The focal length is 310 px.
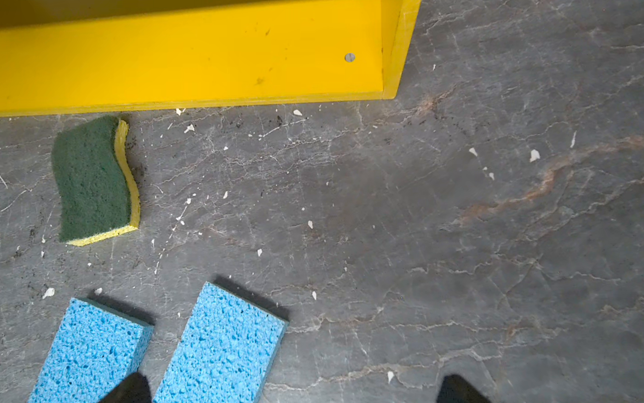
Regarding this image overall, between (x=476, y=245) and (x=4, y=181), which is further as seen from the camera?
(x=4, y=181)

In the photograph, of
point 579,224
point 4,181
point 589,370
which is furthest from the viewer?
point 4,181

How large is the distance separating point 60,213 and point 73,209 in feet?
0.140

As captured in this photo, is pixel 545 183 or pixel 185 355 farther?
pixel 545 183

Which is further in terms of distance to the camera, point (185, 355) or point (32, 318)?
point (32, 318)

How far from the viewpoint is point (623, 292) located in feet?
0.800

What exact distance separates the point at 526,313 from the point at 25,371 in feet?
1.397

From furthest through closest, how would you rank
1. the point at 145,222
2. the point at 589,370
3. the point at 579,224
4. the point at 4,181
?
the point at 4,181 > the point at 145,222 > the point at 579,224 > the point at 589,370

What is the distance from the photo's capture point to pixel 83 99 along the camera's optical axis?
1.025ft

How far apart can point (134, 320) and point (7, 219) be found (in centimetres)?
18.7

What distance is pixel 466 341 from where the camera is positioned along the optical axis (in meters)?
0.241

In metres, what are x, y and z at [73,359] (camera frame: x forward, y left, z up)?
(0.239, 0.208, -0.122)

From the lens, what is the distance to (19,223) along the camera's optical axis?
0.293m

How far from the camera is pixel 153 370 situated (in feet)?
0.814

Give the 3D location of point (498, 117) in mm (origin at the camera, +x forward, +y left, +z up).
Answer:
(287, -154, 68)

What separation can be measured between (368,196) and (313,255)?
0.068 metres

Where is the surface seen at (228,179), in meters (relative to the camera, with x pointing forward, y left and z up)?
(0.290, 0.091, 0.019)

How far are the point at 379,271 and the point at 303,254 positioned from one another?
2.54 inches

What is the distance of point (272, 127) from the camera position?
0.301 metres

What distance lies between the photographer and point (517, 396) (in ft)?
0.753

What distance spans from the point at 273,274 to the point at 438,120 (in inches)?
7.70

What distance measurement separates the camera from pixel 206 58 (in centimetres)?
31.4

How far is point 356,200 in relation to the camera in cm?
27.6
